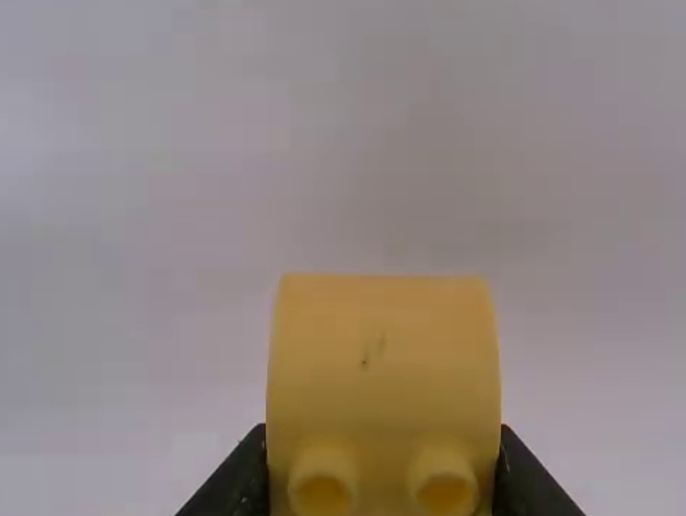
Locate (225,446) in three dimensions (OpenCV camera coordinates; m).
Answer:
(-0.036, 0.058, 0.181)

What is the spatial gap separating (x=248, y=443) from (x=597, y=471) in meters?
0.132

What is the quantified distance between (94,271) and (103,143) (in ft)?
0.122

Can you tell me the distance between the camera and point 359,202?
156 mm

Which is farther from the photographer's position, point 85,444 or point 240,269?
point 85,444

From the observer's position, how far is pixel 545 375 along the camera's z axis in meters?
0.165

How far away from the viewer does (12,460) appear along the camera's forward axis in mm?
189

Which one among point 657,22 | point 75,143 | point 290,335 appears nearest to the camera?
point 290,335

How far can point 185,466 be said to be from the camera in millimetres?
184

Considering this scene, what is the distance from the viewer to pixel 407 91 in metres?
0.147

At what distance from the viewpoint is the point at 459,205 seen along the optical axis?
15.4 cm

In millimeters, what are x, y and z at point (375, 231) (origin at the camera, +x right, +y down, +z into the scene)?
(9, -7, 158)

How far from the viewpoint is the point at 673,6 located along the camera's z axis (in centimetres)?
13.5

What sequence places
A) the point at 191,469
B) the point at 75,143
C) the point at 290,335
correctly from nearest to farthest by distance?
the point at 290,335, the point at 75,143, the point at 191,469

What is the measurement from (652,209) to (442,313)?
9.7cm

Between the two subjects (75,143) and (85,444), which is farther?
(85,444)

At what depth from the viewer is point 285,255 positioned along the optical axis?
0.532ft

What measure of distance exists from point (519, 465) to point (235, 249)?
10.7 cm

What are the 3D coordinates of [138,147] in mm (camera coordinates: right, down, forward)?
(-55, -30, 157)

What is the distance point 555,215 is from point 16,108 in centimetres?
14.8

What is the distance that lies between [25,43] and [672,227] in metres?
0.179

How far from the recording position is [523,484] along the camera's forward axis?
71mm

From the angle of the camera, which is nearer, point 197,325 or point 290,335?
point 290,335
